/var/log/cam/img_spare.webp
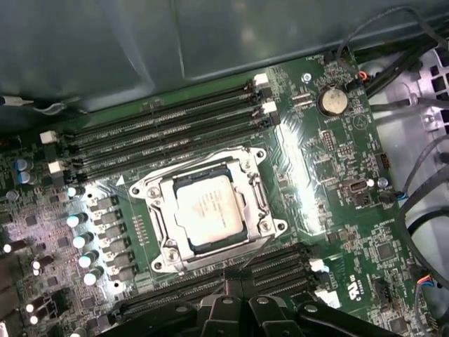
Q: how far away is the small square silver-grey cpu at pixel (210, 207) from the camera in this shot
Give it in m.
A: 0.196
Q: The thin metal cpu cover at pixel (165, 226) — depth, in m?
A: 0.197
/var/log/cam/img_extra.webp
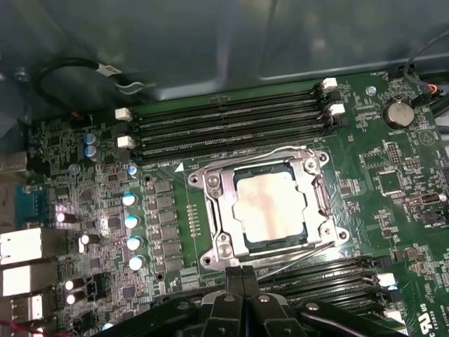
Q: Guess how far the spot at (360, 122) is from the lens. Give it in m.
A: 0.210
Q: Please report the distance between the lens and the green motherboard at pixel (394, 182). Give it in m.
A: 0.201
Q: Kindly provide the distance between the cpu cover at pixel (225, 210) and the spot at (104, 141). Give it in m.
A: 0.100
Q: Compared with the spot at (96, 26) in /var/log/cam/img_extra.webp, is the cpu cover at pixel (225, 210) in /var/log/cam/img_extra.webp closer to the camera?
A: no
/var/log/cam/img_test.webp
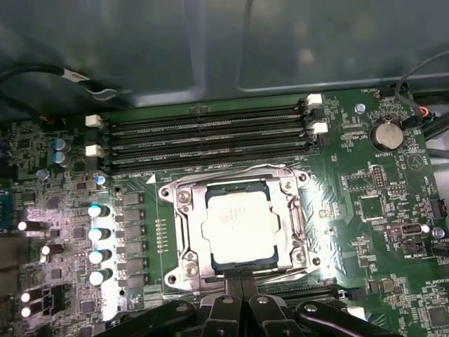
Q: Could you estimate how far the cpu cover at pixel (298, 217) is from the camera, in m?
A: 0.182
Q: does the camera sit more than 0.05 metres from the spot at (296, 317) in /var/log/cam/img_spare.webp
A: yes
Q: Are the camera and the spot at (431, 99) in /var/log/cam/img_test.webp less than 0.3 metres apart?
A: yes
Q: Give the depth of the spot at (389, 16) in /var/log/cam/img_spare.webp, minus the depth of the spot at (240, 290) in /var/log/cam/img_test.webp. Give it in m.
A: 0.056
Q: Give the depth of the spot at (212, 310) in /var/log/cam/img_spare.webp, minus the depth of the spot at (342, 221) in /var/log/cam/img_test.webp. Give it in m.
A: -0.088
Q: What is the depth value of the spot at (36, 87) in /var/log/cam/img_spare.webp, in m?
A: 0.150
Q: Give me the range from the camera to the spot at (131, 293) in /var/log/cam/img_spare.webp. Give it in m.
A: 0.197
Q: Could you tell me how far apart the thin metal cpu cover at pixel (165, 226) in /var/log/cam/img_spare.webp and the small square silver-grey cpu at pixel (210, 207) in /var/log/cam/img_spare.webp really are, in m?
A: 0.035
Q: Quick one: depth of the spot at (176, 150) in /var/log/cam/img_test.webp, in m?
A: 0.191
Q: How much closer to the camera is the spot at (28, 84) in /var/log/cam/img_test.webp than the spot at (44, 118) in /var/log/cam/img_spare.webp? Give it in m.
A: 0.033
